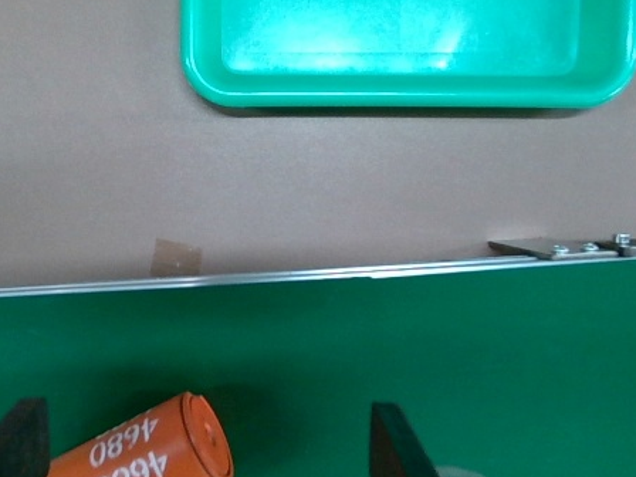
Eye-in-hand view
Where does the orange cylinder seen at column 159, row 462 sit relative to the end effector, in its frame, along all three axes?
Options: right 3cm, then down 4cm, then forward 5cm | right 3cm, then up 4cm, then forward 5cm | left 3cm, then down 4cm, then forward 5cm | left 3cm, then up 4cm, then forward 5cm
left 3cm, then down 4cm, then forward 5cm
